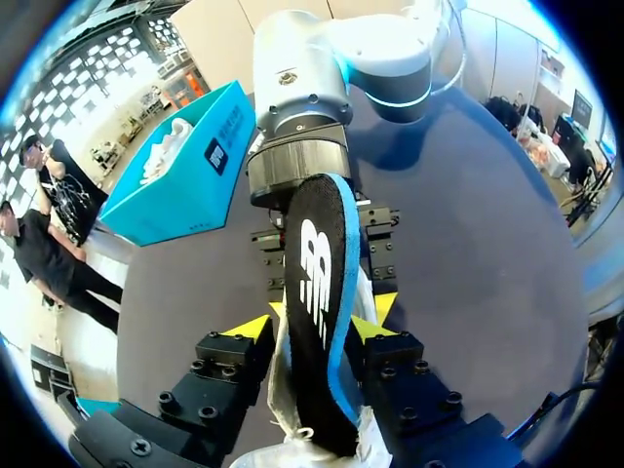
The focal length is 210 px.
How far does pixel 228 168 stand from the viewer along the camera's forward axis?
0.350m

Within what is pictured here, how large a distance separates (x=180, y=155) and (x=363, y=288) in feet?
0.912

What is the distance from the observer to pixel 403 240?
23.6 centimetres

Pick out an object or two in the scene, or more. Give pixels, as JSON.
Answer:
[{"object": "insole", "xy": [317, 293]}]

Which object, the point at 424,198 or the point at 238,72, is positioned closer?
the point at 424,198

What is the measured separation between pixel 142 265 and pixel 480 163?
2.344 ft

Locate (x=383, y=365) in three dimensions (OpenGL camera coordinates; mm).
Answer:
(29, -50, -67)

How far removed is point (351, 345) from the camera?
8.9cm

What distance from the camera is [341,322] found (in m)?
0.068

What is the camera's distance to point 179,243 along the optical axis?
344 mm

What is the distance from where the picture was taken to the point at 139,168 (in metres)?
0.384

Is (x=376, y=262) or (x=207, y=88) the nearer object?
(x=376, y=262)

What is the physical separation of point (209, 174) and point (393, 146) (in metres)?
0.313

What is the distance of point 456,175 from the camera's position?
0.255 m

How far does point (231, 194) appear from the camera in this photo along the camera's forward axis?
1.162 ft

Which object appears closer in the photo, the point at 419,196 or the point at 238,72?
the point at 419,196

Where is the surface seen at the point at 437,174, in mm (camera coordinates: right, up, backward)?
(196, 100, -265)

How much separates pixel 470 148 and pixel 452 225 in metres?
0.192
